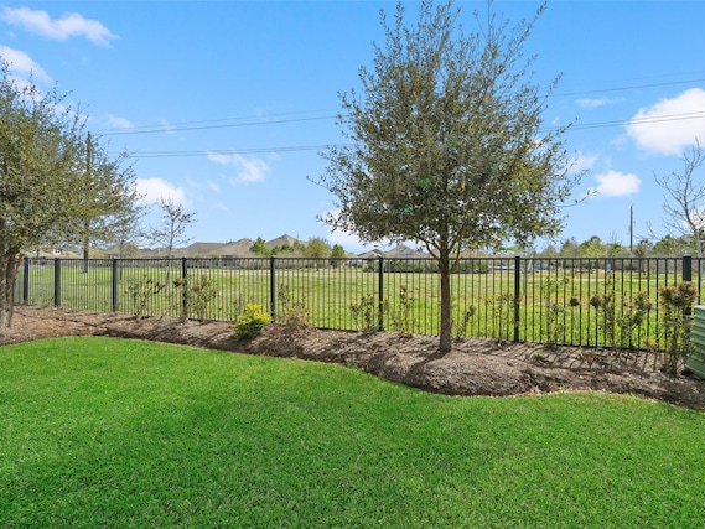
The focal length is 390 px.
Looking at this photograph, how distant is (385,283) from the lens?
7.02 m

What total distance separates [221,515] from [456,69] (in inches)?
198

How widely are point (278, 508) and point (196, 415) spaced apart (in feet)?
5.39

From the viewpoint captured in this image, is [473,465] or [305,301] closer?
[473,465]

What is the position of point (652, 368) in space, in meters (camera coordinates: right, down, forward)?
(3.64, 1.26, 4.65)

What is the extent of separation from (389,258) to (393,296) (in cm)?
68

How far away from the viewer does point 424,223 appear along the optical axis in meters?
4.83

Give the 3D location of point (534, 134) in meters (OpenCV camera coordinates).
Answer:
(2.25, -1.60, 4.76)

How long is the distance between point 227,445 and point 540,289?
4864 mm

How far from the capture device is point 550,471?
8.60ft

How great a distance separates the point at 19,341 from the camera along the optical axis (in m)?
6.87

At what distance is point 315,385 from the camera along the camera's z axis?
4384 mm

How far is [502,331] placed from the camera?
21.4 ft

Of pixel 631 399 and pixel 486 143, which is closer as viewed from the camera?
pixel 631 399

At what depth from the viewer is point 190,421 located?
346cm

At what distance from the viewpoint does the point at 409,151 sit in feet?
15.3

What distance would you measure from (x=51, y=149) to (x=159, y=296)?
3.37m

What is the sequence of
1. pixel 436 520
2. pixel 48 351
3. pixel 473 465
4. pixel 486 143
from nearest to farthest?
pixel 436 520
pixel 473 465
pixel 486 143
pixel 48 351

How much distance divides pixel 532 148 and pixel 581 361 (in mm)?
2778

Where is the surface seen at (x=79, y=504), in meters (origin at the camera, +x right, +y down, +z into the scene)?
(-1.58, 1.40, 2.35)

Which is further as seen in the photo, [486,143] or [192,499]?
[486,143]

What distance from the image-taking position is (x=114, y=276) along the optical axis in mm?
9434

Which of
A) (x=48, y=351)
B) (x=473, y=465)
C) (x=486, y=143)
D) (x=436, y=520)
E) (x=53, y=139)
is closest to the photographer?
(x=436, y=520)
